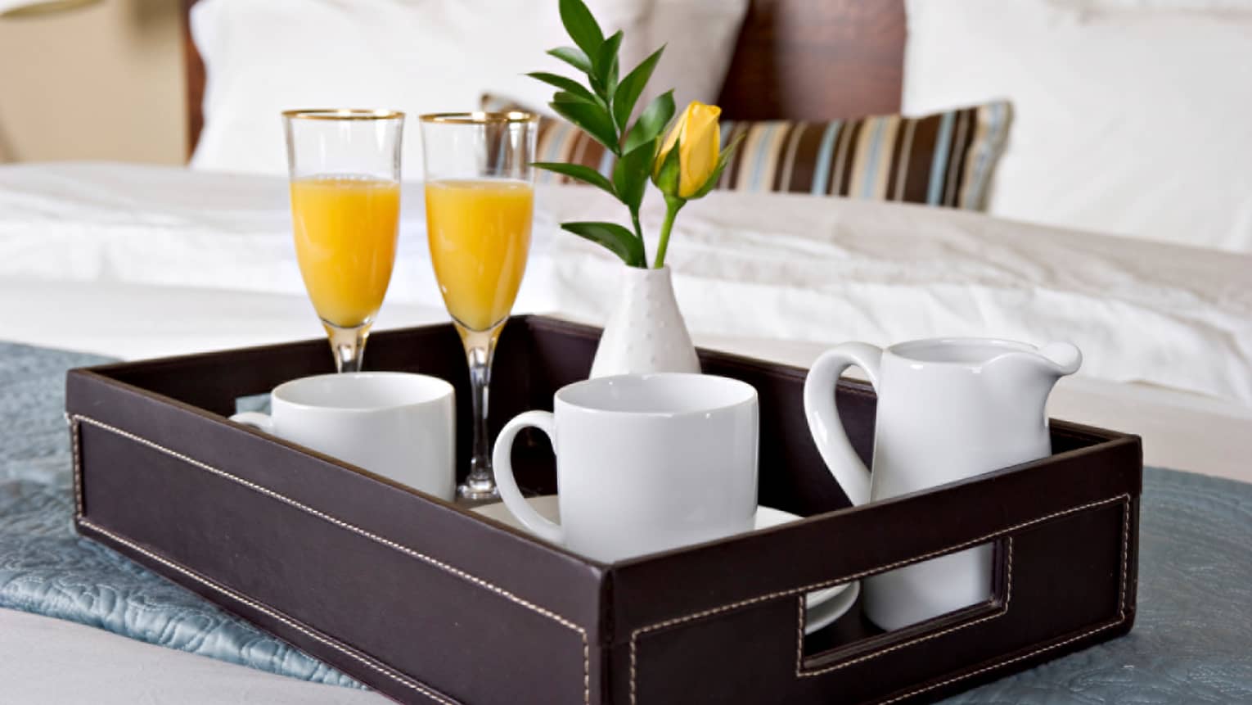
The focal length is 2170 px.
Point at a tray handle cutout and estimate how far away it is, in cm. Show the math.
Position in the image: (879, 641)
Edges: (796, 654), (1012, 581)
Span in pixels = √((1012 - 796)² + (654 - 581)²) = 228 px
Actual span ≈ 9.2 cm
Depth = focal length · actual span / span in pixels = 2170 · 9.2 / 228 = 87.6 cm
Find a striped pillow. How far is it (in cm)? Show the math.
Position in the image: (833, 153)
Edges: (484, 104), (998, 156)
Span in pixels = √((998 - 484)² + (156 - 104)²) = 517 px
Actual span ≈ 49.8 cm
Depth = focal length · actual span / span in pixels = 2170 · 49.8 / 517 = 209.0 cm
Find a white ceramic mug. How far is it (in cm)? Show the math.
Position in the image: (644, 463)
Edges: (498, 484), (756, 446)
Span in pixels = √((756 - 498)² + (484 - 446)²) = 261 px
Actual span ≈ 10.5 cm
Depth = focal length · actual span / span in pixels = 2170 · 10.5 / 261 = 87.3 cm
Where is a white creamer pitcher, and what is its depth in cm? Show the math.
Position in the image: (937, 444)
Edges: (881, 626), (966, 338)
Span in pixels = √((966 - 881)² + (626 - 338)²) = 300 px
Actual span ≈ 12.5 cm
Depth = focal length · actual span / span in pixels = 2170 · 12.5 / 300 = 90.4 cm
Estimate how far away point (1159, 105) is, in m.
1.873
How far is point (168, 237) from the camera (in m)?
1.848
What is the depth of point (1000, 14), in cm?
207.6
